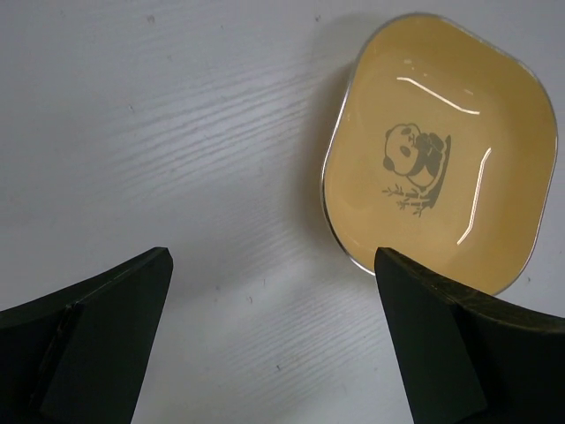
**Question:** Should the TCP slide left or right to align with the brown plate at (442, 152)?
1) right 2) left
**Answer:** 1) right

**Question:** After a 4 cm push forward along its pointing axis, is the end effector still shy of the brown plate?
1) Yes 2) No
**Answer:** 1) Yes

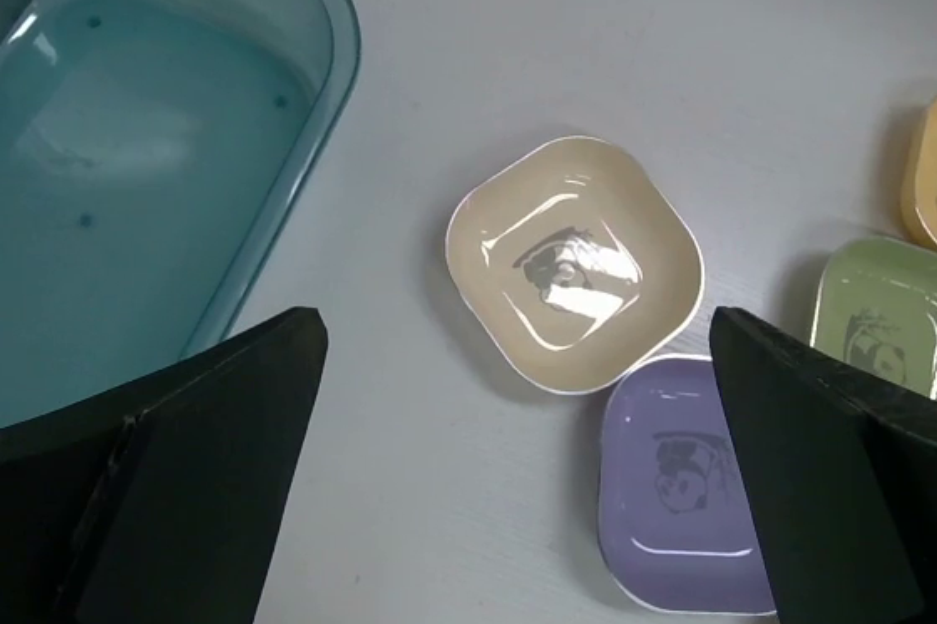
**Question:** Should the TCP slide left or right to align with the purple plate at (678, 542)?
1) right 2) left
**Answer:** 1) right

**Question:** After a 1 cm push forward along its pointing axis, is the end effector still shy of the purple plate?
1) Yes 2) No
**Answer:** 1) Yes

